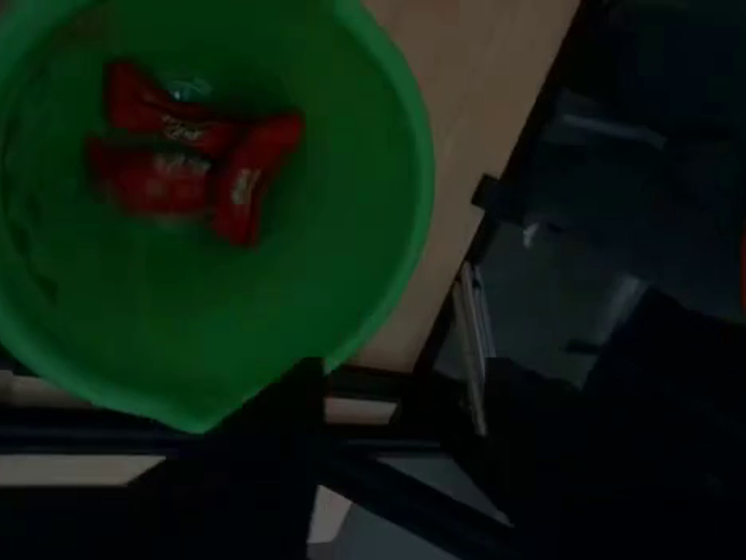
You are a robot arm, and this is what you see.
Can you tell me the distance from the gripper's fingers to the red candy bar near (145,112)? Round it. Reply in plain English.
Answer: The red candy bar near (145,112) lies roughly 8 in from the fingertips.
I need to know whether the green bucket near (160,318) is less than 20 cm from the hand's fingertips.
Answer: yes
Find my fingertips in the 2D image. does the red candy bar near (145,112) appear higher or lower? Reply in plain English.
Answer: The red candy bar near (145,112) is higher in the 2D image.
